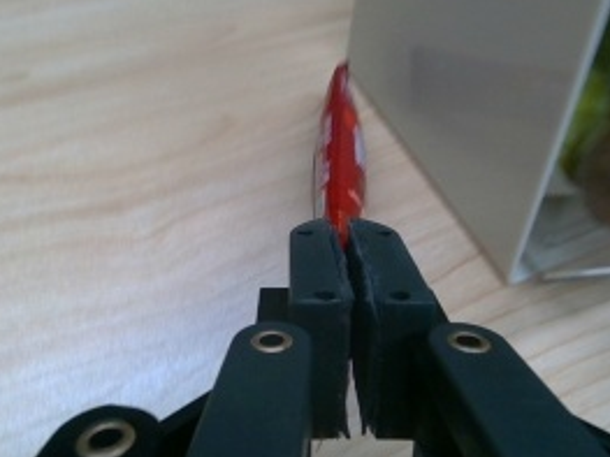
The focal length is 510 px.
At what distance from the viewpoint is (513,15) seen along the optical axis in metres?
0.136

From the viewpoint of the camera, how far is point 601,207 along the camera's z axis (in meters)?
0.146

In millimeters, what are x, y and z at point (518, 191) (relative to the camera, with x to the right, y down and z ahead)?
(65, -11, 155)

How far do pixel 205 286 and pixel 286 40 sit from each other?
0.139 meters

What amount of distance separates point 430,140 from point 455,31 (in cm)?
4.2

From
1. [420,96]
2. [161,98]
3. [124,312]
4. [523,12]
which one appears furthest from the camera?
[161,98]

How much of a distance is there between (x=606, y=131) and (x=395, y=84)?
0.273 ft

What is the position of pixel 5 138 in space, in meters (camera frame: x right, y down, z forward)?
(-0.118, -0.036, 0.194)

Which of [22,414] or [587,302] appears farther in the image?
[587,302]

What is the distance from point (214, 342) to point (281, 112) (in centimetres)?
10.6

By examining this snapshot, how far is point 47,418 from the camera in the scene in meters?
0.137

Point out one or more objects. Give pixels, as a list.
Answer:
- slim glossy red sachet (337, 165)

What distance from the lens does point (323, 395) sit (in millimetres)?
78

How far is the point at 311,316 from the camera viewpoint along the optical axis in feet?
0.259

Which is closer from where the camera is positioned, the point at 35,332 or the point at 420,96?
the point at 35,332

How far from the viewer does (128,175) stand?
18.8 centimetres

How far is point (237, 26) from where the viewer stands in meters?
0.250

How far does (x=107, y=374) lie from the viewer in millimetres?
146
